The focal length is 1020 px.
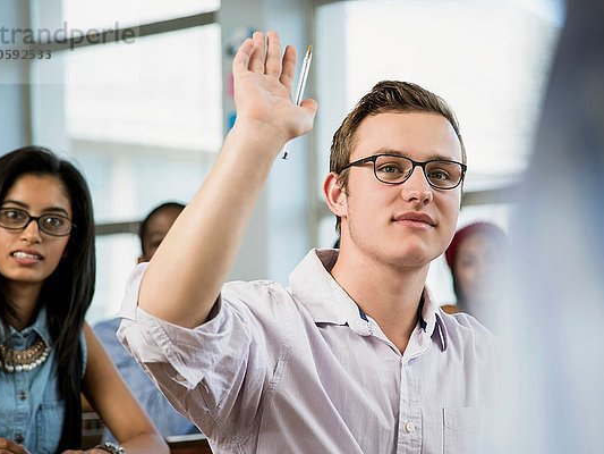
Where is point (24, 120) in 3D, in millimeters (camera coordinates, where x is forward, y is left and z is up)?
(5795, 1574, 601)

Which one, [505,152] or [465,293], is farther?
[465,293]

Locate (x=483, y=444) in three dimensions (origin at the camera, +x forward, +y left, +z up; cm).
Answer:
(38, -7, -8)

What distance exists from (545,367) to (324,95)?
15.8 feet

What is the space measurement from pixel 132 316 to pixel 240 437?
0.39 meters

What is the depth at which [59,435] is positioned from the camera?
2296mm

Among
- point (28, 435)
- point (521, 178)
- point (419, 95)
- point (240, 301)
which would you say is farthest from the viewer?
point (28, 435)

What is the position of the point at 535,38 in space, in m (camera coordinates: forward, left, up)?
(0.33, -0.08, 0.06)

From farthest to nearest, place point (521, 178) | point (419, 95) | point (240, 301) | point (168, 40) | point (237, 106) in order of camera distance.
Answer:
1. point (168, 40)
2. point (419, 95)
3. point (240, 301)
4. point (237, 106)
5. point (521, 178)

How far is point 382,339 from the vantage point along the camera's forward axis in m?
1.50

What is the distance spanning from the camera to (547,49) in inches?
12.7

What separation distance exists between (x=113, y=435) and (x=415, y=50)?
2.64 meters

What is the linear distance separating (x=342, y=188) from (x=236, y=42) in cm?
348

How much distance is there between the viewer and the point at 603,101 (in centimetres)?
34

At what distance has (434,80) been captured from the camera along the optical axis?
3.96m

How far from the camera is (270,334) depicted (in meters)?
1.35

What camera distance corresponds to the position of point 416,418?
1445 mm

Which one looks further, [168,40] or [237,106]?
[168,40]

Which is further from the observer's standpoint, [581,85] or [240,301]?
[240,301]

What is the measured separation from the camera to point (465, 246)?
325 cm

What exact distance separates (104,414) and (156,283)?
4.90 ft

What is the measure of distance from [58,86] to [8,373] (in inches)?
151

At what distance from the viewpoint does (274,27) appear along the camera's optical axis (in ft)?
16.6
